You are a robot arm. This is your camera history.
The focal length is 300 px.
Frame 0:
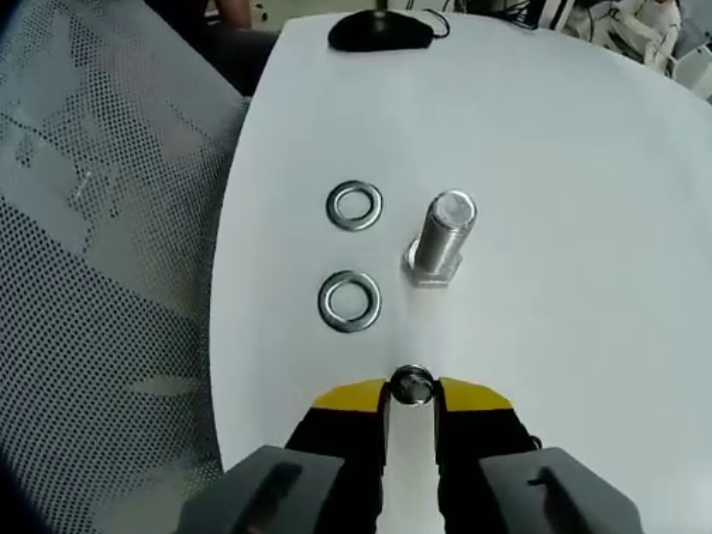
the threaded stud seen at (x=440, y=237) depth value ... 11.6 centimeters
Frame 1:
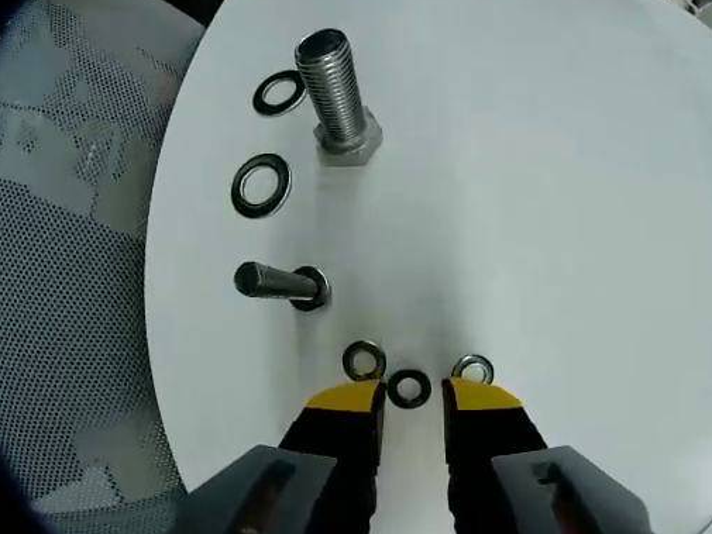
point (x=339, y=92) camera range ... 9.3 centimeters
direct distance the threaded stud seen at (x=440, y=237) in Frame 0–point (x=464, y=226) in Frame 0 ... 1.2 centimeters
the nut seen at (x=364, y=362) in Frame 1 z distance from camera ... 12.7 centimeters
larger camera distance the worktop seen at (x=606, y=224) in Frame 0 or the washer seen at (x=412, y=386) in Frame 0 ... The worktop
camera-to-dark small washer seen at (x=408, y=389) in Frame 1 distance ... 12.3 centimeters
